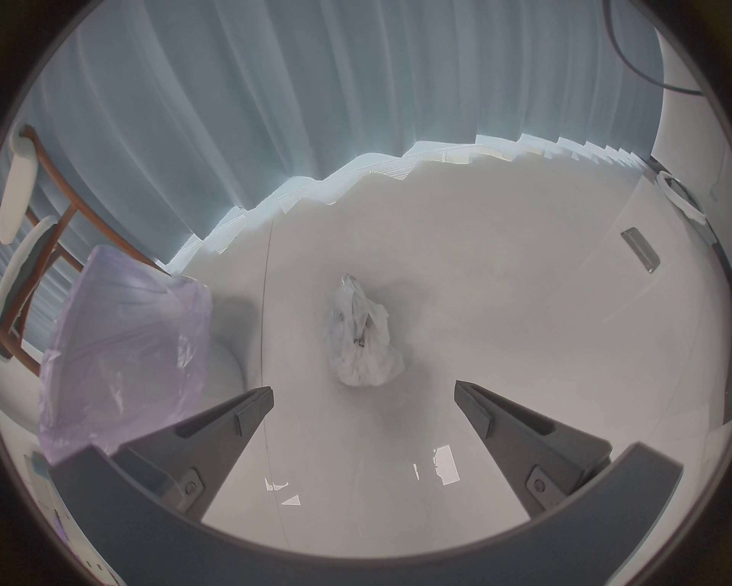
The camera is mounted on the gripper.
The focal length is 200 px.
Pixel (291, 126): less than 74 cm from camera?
Yes
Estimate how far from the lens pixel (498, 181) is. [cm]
37
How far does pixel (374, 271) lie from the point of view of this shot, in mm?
305
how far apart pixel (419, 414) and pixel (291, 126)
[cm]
57
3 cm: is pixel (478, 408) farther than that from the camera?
Yes
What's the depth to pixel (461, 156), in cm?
45
